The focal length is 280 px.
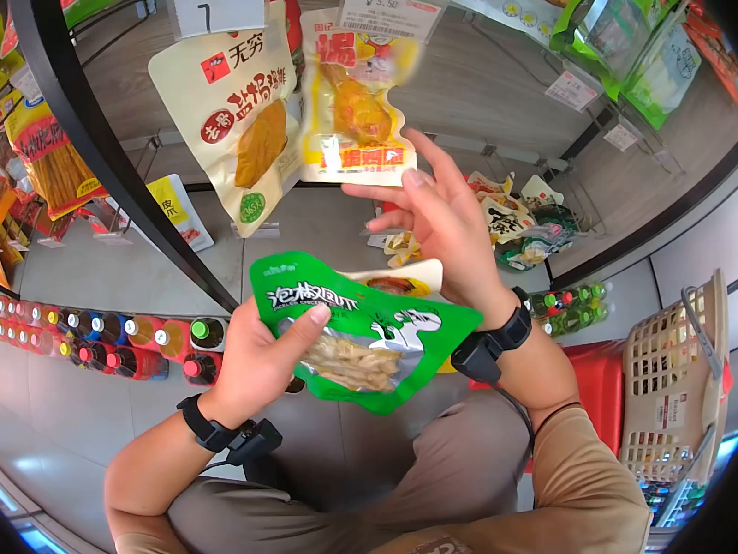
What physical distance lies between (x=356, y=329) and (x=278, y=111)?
21.5cm

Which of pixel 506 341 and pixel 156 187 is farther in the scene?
pixel 156 187

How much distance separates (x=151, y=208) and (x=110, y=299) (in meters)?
0.536

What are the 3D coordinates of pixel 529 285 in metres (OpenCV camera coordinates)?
(0.494, 0.035, 0.772)

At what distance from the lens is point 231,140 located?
0.189m

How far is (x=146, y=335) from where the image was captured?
18.27 inches

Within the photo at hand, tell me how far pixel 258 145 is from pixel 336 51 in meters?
0.129

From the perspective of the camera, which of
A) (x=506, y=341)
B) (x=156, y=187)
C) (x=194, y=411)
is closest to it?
(x=194, y=411)

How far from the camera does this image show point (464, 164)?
53.6 cm

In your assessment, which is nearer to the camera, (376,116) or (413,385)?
(376,116)

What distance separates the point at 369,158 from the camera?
0.259 metres

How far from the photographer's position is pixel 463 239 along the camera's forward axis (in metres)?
0.216

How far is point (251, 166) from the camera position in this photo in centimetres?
22.2

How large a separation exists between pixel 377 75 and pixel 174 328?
589mm

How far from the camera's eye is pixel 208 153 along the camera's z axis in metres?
0.181

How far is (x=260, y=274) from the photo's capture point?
20.0 centimetres

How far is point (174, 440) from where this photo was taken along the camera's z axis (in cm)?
19.2

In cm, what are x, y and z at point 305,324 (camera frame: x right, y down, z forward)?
(-5.3, 4.1, 23.4)

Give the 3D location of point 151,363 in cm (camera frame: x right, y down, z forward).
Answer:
(-47.4, 20.6, 47.0)

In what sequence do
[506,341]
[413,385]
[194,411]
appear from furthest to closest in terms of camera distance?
[413,385], [506,341], [194,411]

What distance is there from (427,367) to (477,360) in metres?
0.051

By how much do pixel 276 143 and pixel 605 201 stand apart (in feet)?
2.647
